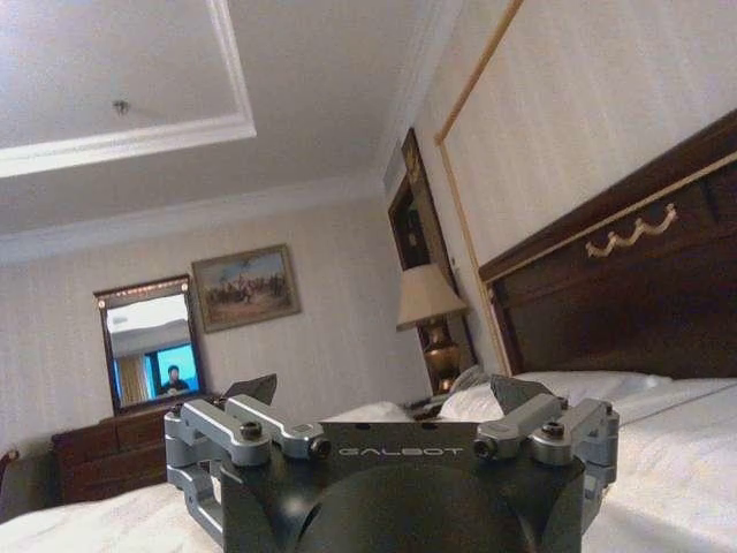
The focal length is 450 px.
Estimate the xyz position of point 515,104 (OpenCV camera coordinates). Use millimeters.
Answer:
(571, -662, 1688)

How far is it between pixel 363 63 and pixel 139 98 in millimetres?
1279

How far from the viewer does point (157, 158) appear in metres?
2.959

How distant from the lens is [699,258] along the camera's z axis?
1.018 m

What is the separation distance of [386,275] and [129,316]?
208.4 cm

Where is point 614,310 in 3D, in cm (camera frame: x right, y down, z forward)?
(74.4, 9.1, 132.9)

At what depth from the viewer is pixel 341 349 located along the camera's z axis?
369.1 cm

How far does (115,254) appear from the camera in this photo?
3636mm

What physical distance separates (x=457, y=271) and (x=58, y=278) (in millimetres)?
3112

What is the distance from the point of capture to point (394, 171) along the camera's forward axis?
3537 mm

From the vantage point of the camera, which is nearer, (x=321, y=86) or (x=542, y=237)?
(x=542, y=237)

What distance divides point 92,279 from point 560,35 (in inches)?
142.38

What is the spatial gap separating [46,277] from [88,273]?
31.1cm

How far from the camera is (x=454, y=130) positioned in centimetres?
227.9

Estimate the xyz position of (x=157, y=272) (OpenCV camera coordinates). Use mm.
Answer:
(-1675, -61, 3645)

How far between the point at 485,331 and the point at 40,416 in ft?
10.780

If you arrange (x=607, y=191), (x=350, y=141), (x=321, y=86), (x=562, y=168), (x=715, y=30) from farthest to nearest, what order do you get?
(x=350, y=141) > (x=321, y=86) > (x=562, y=168) > (x=607, y=191) > (x=715, y=30)

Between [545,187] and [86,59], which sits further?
[86,59]

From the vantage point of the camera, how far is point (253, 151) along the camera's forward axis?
10.446 feet

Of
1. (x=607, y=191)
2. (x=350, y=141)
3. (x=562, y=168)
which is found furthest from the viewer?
(x=350, y=141)

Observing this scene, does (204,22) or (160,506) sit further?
(204,22)

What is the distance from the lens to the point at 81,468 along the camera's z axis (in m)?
2.887

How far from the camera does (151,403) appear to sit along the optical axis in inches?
134.45
